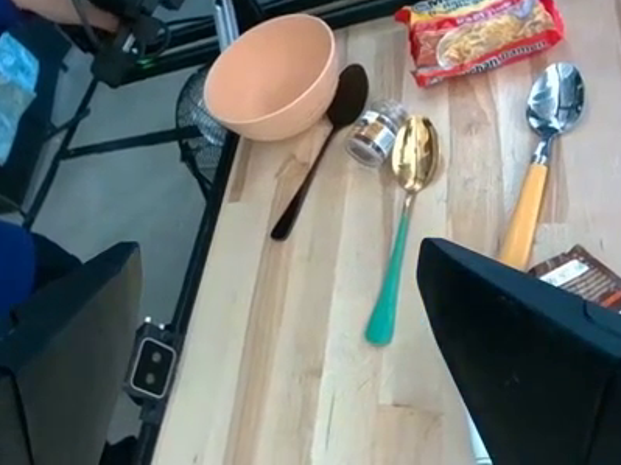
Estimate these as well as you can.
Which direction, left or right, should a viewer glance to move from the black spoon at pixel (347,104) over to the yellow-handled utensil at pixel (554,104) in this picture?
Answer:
Right
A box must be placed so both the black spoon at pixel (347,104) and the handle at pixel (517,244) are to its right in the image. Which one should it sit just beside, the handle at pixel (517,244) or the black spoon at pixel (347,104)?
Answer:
The black spoon
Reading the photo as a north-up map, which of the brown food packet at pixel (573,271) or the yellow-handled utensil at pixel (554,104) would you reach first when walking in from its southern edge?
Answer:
The brown food packet
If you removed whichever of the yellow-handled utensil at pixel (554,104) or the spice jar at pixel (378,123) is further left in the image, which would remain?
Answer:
The yellow-handled utensil
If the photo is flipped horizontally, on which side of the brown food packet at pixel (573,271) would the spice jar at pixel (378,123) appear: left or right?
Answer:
Right
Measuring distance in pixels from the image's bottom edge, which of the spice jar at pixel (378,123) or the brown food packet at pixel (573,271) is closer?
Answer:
The brown food packet
